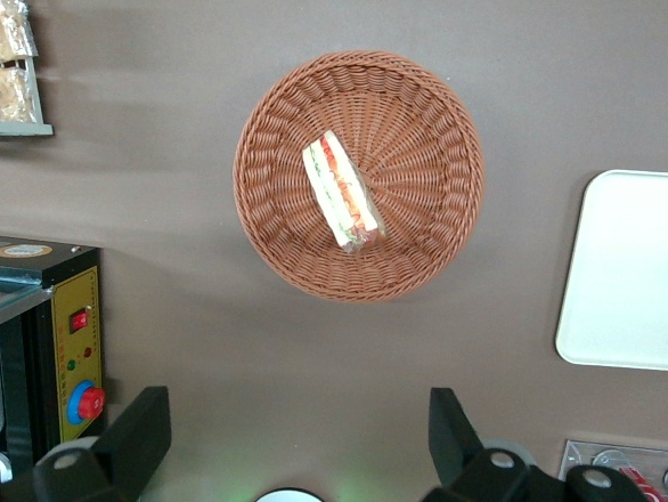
The surface at (499, 272) is at a depth of 589 millimetres.
The cream tray at pixel (640, 269) is at a depth of 577 millimetres.
The sandwich at pixel (340, 196) is at a depth of 480 millimetres.
The round reddish-brown wicker basket at pixel (425, 248) is at a depth of 560 millimetres.
The surface at (310, 155) is at a depth of 524 millimetres.
The black machine at pixel (38, 338) is at a depth of 513 millimetres.
Judging by eye, the surface at (656, 110) is 529 millimetres from the camera.
Judging by eye, the surface at (14, 94) is 542 millimetres from the camera.
